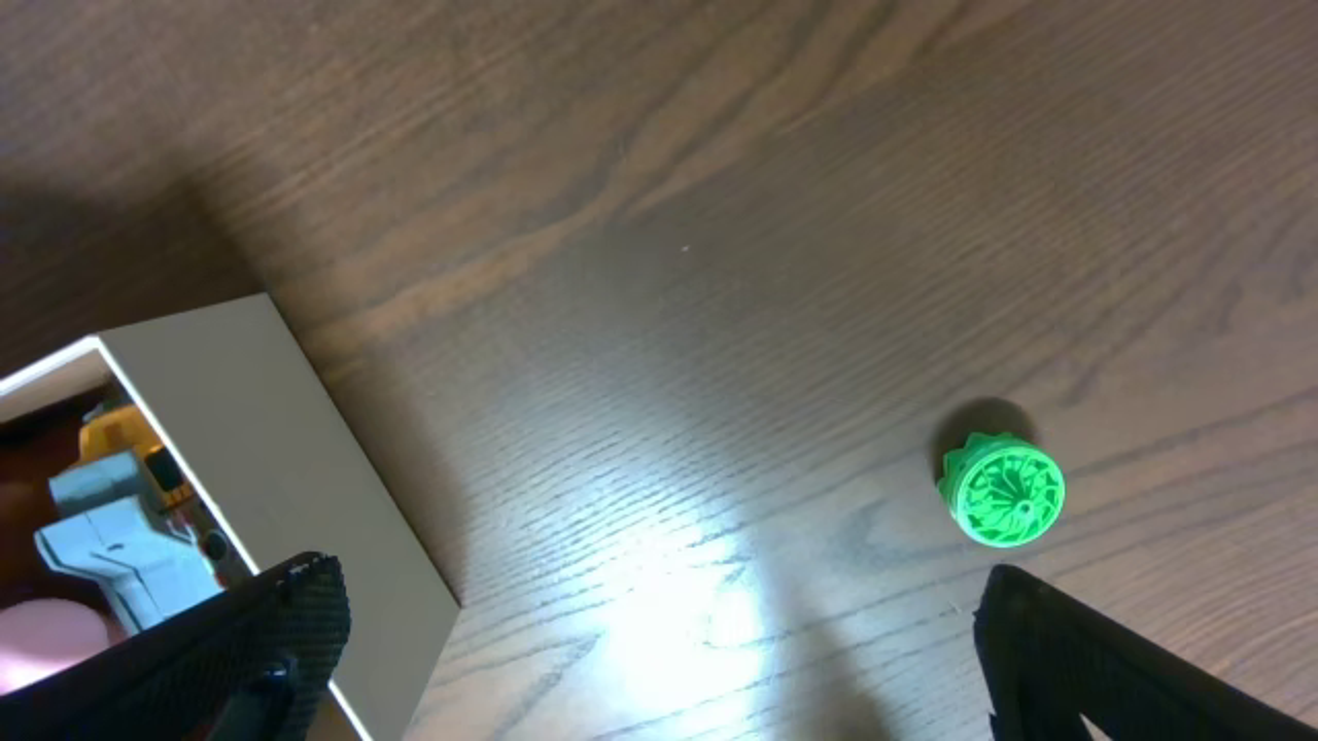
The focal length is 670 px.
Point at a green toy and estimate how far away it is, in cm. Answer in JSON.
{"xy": [999, 484], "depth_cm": 31.0}
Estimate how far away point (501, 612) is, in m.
0.351
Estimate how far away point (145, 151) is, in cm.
29.7
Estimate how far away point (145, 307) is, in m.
0.312
